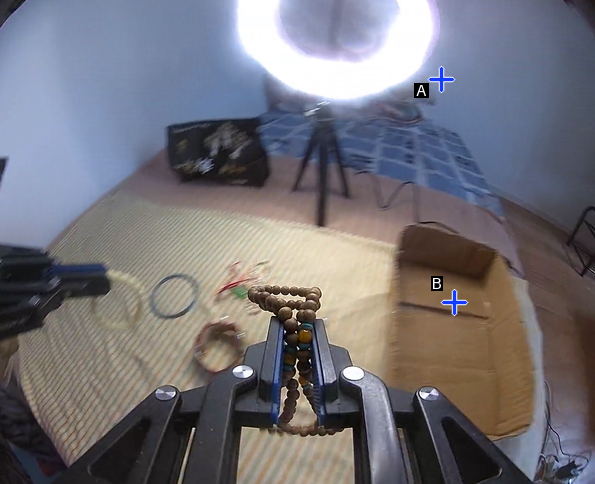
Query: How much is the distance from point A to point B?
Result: Approx. 1487 mm
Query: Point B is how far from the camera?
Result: Approx. 287 mm
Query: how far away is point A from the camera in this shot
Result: Approx. 1084 mm
